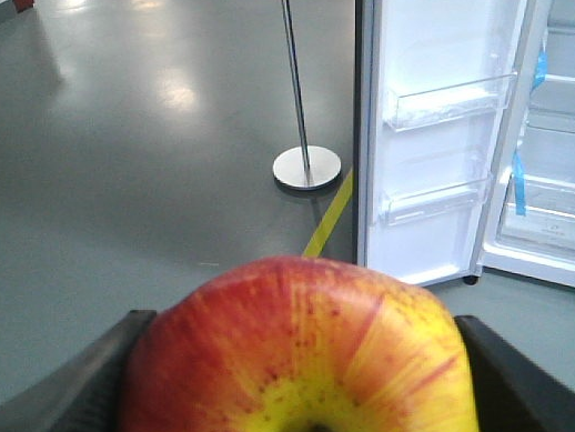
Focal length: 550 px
The camera's distance to the spot at pixel column 300, row 162 comes out to 2.2 m.
The scene depth at the spot at pixel column 7, row 58 is 3.3 m.
Between the spot at pixel column 328, row 107 and the spot at pixel column 6, row 264, the distance is 1.5 m.
Looking through the camera, the spot at pixel column 274, row 116 is about 2.6 m away.
The spot at pixel column 22, row 41 appears at a camera distance of 3.4 m.
From where the picture was taken, the spot at pixel column 6, row 264 is about 1.9 m away.
